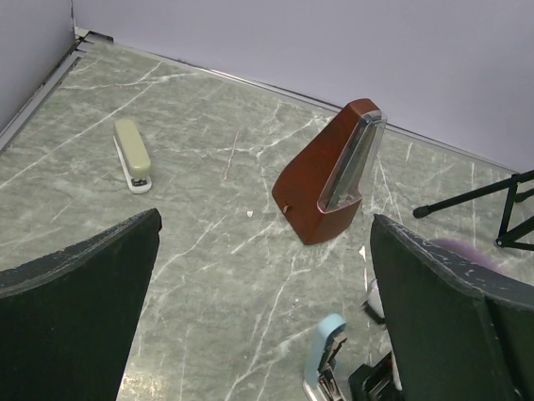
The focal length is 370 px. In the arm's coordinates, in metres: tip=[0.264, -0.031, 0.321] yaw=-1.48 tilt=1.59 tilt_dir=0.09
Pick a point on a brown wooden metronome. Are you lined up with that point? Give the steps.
Brown wooden metronome: at (330, 170)
Where the gripper would land, going straight down: (172, 383)
Offset right in the picture ~ 0.133 m
Offset up in the picture ~ 0.220 m
Picture right, in the arm's axes = (cos(yaw), sin(yaw)) = (cos(-1.48), sin(-1.48)) = (0.091, -0.996)
Picture up, in the arm's axes = (-sin(yaw), cos(yaw)) = (0.996, 0.091)
Move = offset right * picture right + offset up * picture up = 0.133 * (0.091, -0.996) + 0.220 * (0.996, 0.091) = (0.231, -0.112) m
Goal = tip + move = (0.264, -0.031) + (0.231, -0.112) = (0.495, -0.143) m
Distance to move = sqrt(0.231**2 + (-0.112)**2) = 0.257 m
Lined up (within 0.02 m)? 0.257 >= 0.02, so no
